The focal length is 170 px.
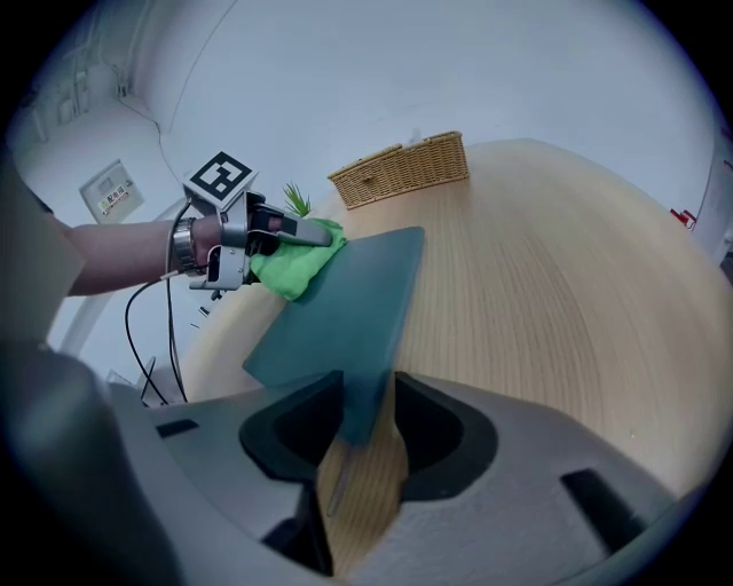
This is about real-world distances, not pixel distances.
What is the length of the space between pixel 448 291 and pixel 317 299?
0.452ft

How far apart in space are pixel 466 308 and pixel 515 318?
38mm

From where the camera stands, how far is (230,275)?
6.26 inches

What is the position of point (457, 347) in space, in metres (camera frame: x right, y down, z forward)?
(0.062, 0.042, 0.111)

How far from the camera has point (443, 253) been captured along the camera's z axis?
179 millimetres

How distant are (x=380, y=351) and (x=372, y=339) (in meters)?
0.013

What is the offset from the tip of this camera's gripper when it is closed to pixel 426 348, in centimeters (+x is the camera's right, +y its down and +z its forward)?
(4.9, -0.8, 1.4)

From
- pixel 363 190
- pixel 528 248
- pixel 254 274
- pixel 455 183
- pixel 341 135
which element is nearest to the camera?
pixel 528 248

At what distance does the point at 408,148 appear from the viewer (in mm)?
282

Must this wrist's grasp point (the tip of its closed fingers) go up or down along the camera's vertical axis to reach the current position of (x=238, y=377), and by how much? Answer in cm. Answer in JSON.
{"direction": "down", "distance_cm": 6.2}

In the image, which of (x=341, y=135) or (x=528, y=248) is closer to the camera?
(x=528, y=248)

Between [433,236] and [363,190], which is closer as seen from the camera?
[433,236]

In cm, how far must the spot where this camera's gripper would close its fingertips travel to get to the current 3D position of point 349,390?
2.6

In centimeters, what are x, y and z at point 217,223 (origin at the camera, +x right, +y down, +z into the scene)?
(-16.6, -7.0, 14.4)

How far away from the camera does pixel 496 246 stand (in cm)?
15.3

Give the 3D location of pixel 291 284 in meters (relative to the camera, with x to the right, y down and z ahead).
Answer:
(-0.100, -0.005, 0.208)

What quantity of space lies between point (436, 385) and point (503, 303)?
0.280ft

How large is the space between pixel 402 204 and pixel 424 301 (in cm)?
24.5

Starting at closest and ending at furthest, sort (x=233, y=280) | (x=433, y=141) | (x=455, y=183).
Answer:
(x=233, y=280) → (x=433, y=141) → (x=455, y=183)

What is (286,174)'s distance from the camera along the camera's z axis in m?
0.933

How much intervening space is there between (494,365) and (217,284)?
0.260 m

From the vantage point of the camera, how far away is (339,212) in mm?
460

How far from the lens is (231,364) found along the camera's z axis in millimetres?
199

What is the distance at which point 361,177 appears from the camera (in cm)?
35.9

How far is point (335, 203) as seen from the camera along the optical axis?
57.7 centimetres

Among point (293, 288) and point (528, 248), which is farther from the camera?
point (293, 288)

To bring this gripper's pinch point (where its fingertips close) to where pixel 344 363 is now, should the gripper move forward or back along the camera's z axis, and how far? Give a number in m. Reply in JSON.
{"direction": "forward", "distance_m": 0.022}
